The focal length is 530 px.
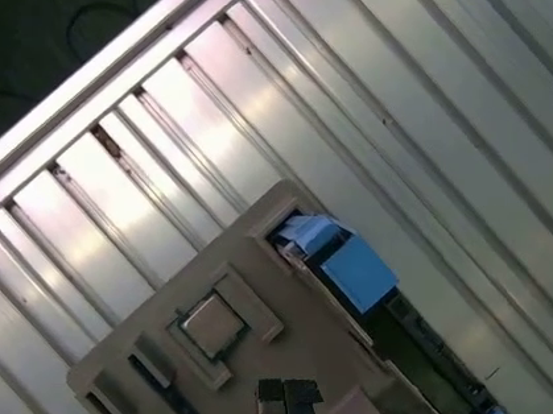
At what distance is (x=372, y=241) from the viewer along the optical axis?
375 mm

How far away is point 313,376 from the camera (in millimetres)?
363

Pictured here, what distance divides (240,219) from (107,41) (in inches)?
38.41

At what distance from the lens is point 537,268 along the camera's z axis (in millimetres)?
384

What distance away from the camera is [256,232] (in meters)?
0.327

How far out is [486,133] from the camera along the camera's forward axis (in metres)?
0.383

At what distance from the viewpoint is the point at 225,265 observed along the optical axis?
0.354 metres

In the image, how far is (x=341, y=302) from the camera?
217mm

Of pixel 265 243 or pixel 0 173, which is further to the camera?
pixel 0 173

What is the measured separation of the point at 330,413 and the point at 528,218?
0.651 feet

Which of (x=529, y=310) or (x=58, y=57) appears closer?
(x=529, y=310)

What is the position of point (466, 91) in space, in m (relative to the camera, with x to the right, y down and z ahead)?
(0.137, -0.083, 0.382)

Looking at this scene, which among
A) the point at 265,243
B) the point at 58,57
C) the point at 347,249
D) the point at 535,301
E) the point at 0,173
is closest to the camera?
the point at 347,249

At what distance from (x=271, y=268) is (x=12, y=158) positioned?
0.198 m

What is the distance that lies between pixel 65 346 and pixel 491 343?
302 millimetres

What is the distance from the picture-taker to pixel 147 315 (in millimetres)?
354

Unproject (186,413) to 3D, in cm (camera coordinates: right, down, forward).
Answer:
(-5.9, 13.6, 34.1)

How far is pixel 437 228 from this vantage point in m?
0.379

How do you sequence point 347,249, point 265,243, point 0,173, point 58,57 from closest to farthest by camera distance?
point 347,249 < point 265,243 < point 0,173 < point 58,57

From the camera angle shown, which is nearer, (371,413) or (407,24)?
(371,413)

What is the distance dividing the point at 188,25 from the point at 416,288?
24.7 cm

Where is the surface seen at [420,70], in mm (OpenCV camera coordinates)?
(104, -99, 381)

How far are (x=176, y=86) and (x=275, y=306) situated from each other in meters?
0.169
